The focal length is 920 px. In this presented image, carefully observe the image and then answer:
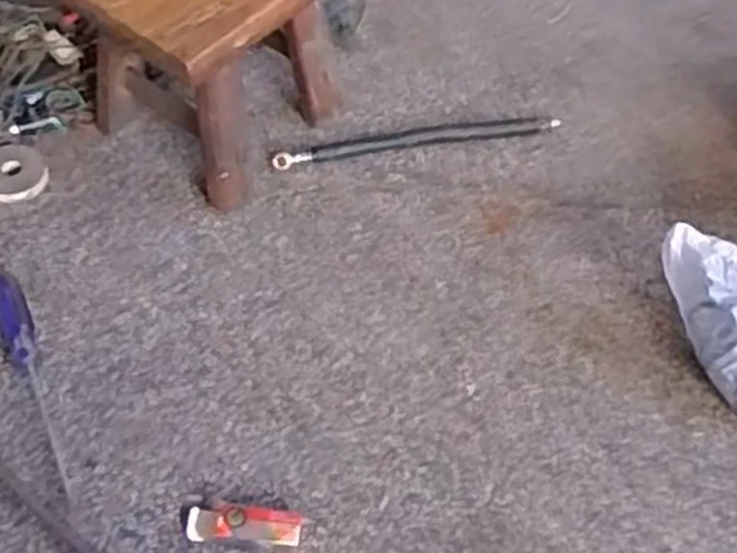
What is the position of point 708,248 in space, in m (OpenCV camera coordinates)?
(0.286, -0.023, 0.777)

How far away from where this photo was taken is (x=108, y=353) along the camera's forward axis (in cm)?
80.9

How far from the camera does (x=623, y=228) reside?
0.922m

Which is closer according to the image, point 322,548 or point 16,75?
point 322,548

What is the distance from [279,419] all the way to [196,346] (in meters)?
0.104

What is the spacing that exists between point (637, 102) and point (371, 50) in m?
0.306

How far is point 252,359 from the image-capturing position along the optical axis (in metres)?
0.812

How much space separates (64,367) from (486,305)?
38.5cm

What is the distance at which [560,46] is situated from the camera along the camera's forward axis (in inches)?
42.23

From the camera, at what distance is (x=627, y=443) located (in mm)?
786

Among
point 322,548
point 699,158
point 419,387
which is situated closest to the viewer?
point 322,548

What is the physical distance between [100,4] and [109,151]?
7.51 inches

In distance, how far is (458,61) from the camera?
3.466ft

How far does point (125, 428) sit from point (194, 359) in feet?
0.276

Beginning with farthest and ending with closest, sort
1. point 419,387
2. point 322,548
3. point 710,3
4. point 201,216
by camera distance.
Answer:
point 710,3
point 201,216
point 419,387
point 322,548

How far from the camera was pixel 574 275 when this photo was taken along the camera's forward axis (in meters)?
0.886

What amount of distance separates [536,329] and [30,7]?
621 millimetres

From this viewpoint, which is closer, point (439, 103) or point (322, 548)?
point (322, 548)

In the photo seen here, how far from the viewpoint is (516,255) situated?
896mm

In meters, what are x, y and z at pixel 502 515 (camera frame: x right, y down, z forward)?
(0.108, 0.193, 0.743)

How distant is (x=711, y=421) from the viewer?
80.1 centimetres

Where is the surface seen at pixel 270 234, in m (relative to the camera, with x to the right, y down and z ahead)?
(-0.095, -0.041, 0.890)

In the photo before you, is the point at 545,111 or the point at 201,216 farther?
the point at 545,111
